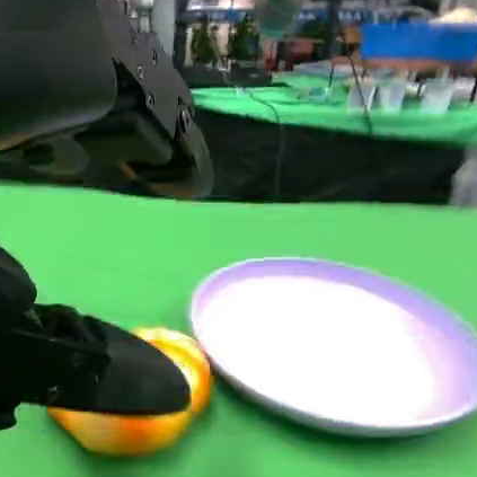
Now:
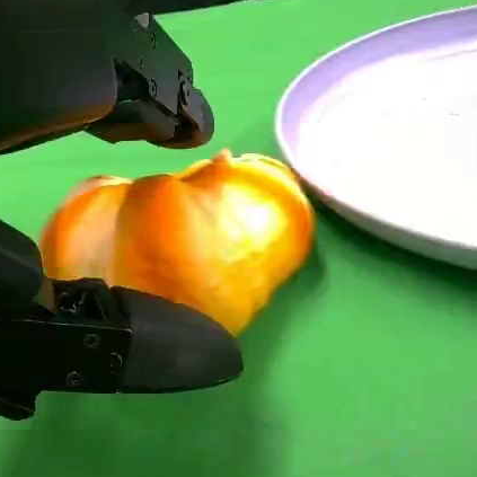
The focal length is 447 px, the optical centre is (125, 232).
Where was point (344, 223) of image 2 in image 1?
[228, 390]
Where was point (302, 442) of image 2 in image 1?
out of view
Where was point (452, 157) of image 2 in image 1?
[289, 356]
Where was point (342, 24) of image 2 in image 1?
[232, 239]
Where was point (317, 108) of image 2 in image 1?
[216, 307]
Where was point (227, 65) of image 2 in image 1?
[154, 251]
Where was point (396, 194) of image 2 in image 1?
[258, 375]
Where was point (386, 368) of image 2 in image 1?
out of view
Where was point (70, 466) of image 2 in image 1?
out of view
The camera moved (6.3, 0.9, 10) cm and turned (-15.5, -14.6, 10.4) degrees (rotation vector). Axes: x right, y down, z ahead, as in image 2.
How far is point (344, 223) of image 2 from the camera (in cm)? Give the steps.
Same point in image 1: (228, 390)
Lens distortion: small
With the camera's turn undone = (228, 390) rotated by (15.5, 14.6, -10.4) degrees = (367, 240)
Parallax in x = 367 - 344 = 23 px
Pixels from centre = 367 - 125 = 242 px
Depth = (focal length * move right - pixels from centre * move ahead) / parallax = (447 * 6.3 - 242 * 10) / 23 = (2816.1 - 2420) / 23 = 396.1 / 23 = 17.2 cm
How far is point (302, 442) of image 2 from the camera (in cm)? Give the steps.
Same point in image 1: out of view, so can't triangulate
Depth by eye: about 11.9 cm
